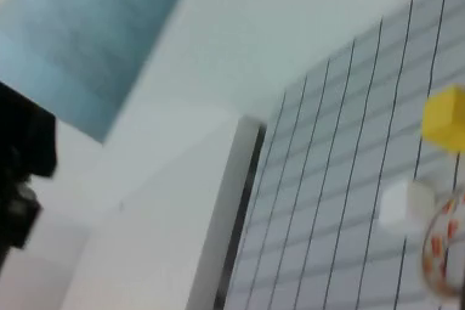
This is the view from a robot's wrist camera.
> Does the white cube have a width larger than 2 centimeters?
yes
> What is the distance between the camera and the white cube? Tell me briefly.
The camera depth at the white cube is 51.6 centimeters.
